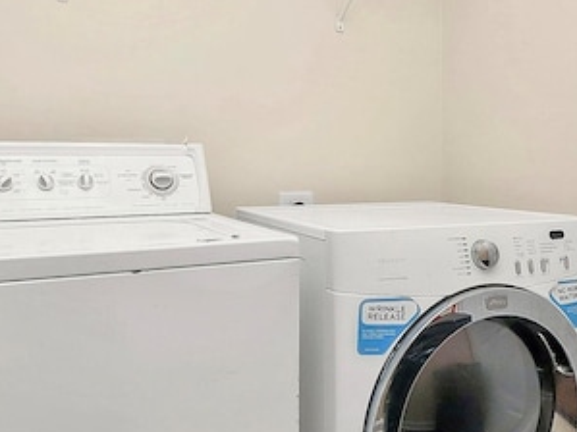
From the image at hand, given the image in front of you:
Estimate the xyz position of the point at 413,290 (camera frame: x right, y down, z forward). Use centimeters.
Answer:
(25, 14, 120)

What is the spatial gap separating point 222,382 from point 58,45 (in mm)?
1099

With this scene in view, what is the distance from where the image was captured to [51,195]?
143 cm

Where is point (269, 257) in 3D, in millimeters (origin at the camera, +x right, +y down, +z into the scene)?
(-33, 71, 1081)

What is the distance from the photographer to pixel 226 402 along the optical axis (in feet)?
3.47

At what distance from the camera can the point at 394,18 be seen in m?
2.10

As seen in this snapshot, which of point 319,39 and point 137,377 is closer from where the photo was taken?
point 137,377

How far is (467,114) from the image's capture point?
6.83 feet

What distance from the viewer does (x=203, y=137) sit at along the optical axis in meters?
1.84

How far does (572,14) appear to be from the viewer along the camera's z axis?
166 centimetres

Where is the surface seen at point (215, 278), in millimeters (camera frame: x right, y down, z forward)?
(-123, 104, 1037)

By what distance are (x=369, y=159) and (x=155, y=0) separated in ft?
2.87

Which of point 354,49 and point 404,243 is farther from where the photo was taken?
point 354,49

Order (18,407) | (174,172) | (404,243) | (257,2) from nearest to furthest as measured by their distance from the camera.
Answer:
(18,407) < (404,243) < (174,172) < (257,2)

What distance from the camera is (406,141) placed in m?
2.16

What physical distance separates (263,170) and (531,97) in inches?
33.8

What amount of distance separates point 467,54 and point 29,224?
4.95 ft

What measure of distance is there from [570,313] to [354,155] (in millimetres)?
937

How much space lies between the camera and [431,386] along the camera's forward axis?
4.35ft

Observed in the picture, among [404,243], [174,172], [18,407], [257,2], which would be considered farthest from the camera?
[257,2]

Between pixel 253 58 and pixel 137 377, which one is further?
pixel 253 58

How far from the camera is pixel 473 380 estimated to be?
136 cm

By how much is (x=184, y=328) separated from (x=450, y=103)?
151 centimetres
